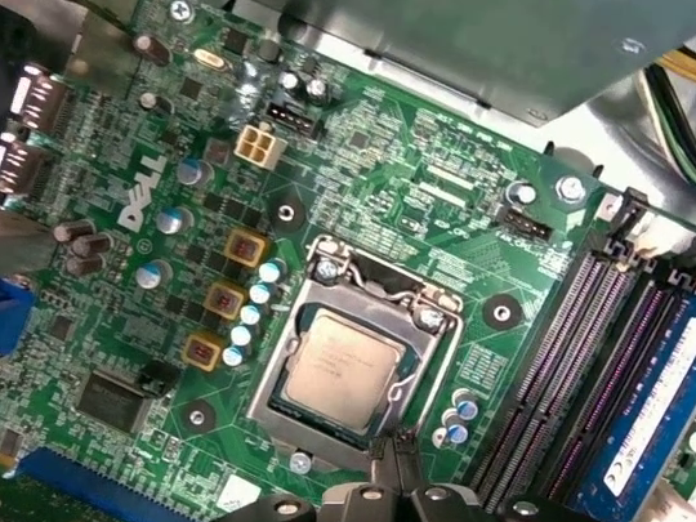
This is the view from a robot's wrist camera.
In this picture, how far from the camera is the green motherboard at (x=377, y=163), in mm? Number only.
160
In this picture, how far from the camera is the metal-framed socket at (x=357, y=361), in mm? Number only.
161
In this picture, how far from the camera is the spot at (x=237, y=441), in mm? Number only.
173
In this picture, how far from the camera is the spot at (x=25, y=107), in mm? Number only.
162
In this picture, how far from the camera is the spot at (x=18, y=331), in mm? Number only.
175
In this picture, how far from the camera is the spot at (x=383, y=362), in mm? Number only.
160
